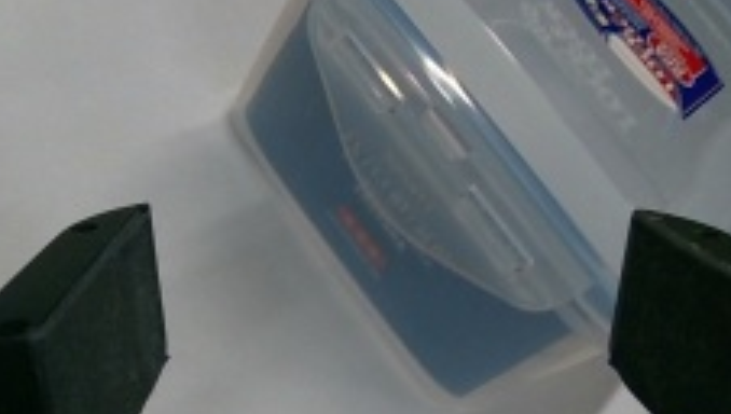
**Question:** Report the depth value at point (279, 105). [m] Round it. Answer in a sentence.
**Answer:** Point (279, 105) is at a depth of 0.19 metres.

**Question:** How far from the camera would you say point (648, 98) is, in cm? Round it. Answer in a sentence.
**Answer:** In this image, the depth of point (648, 98) is roughly 19 centimetres.

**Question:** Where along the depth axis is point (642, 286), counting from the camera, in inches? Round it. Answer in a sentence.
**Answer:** The estimated depth of point (642, 286) from the camera is 4 inches.

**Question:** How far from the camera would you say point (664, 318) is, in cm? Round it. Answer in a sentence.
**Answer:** The camera sees point (664, 318) at a depth of 9 centimetres.

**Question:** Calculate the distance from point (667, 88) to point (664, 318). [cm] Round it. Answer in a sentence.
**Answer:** The vector from point (667, 88) to point (664, 318) has a length of 12 centimetres.

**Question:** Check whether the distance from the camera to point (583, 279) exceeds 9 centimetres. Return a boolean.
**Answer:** True

